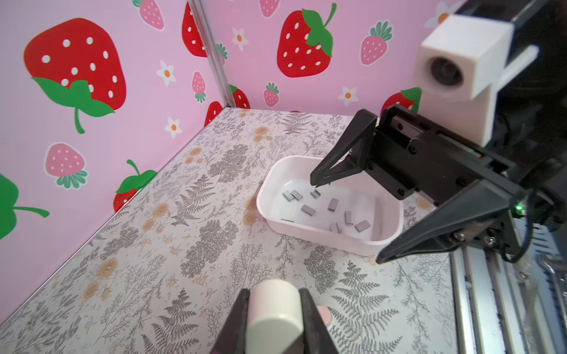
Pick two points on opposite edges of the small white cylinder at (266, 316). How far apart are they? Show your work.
True size: about 2.0 cm
Edge pixels: (247, 316), (302, 316)
Apparent size = 302 - 247 = 55 px
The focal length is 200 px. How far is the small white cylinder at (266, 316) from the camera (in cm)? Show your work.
Distance from the camera = focal length * true size / apparent size = 200 * 2.0 / 55 = 7.3 cm
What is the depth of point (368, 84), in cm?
59.0
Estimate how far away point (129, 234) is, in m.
0.464
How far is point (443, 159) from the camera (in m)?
0.146
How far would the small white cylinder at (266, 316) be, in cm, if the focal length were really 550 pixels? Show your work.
Distance from the camera = focal length * true size / apparent size = 550 * 2.0 / 55 = 20.0 cm
